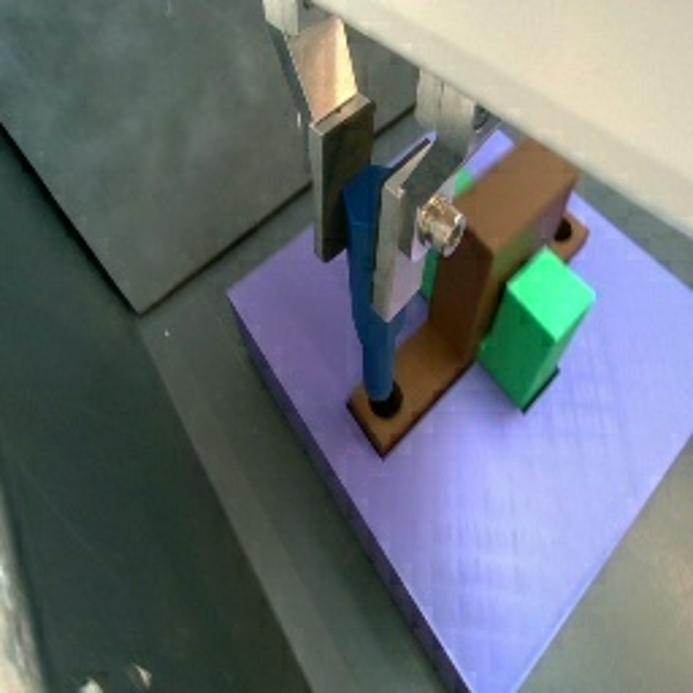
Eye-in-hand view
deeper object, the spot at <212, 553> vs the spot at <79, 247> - The spot at <79, 247>.
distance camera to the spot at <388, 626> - 244 mm.
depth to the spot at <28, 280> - 231 mm.
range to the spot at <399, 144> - 410 mm.
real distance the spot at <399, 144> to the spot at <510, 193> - 236 mm.
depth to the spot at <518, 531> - 211 mm.
